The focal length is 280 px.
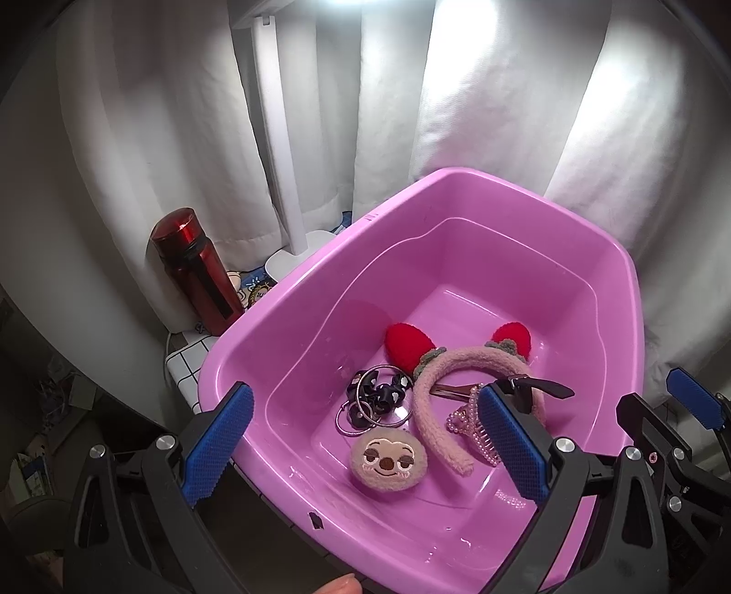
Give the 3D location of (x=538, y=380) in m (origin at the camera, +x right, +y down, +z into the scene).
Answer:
(0.166, 0.072, 0.228)

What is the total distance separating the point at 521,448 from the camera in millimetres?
70

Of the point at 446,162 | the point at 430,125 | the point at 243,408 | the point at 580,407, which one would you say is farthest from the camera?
the point at 446,162

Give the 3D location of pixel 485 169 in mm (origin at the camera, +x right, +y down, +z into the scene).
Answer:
(150, -172, 300)

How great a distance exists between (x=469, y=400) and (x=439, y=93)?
32.8cm

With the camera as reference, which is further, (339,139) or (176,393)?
(176,393)

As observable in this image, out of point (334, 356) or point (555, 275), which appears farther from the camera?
point (555, 275)

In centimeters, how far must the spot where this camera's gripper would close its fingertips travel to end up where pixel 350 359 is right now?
16.4

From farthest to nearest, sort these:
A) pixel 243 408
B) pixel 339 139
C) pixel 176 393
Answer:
pixel 176 393
pixel 339 139
pixel 243 408

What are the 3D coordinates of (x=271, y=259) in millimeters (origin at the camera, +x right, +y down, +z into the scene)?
(-161, -78, 448)

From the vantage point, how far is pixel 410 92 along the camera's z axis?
29.7 cm

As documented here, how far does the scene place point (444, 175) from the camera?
0.28 metres

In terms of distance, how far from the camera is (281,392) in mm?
209

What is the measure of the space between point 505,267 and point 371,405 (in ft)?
0.80

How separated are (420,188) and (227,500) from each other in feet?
3.38

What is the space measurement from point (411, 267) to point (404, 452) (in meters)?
0.20

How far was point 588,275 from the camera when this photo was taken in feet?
0.84

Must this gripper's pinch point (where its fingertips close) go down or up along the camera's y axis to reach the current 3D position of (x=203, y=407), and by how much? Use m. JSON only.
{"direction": "down", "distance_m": 0.021}

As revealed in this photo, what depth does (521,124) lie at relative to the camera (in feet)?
0.80

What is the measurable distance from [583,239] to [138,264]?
533 mm

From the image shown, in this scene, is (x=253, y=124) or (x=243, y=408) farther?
(x=253, y=124)

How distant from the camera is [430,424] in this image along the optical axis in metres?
0.25

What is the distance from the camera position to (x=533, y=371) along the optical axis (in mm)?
326

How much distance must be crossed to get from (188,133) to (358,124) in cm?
24.0

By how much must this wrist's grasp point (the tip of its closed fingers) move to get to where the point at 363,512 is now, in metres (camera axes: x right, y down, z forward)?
(-0.002, 0.097, 0.013)

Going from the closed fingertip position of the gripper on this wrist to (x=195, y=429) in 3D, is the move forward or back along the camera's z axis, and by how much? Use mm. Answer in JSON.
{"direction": "back", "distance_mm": 58}

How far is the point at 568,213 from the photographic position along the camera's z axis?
0.801ft
